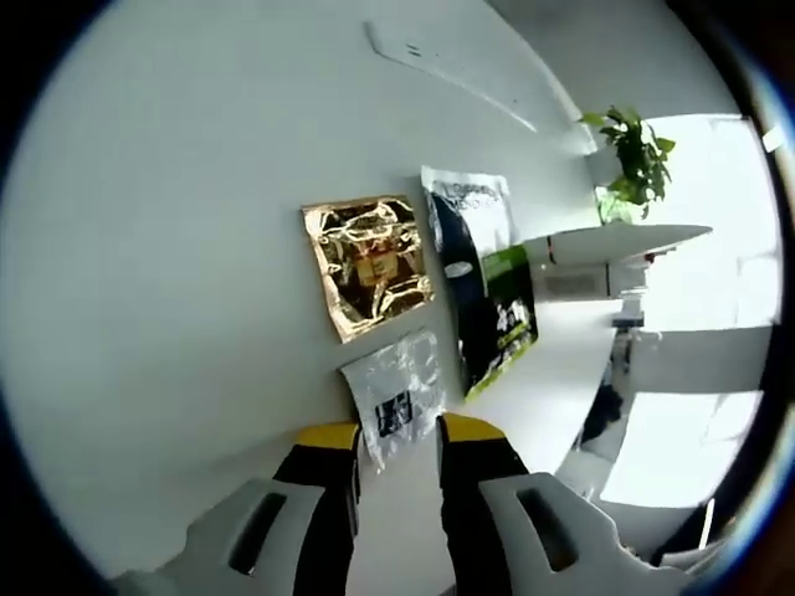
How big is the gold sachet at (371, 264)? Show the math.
Actual span ~ 5.9 cm
Opposite edges: (354, 200), (386, 319)
Apparent span = sqrt((386 - 354)**2 + (319 - 200)**2) = 123 px
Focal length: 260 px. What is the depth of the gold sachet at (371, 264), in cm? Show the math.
Depth = focal length * actual span / apparent span = 260 * 5.9 / 123 = 12.5 cm
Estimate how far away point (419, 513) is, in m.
0.146
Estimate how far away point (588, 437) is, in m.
1.200
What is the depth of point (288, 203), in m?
0.104
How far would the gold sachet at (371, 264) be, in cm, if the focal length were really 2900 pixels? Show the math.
Depth = focal length * actual span / apparent span = 2900 * 5.9 / 123 = 139.1 cm
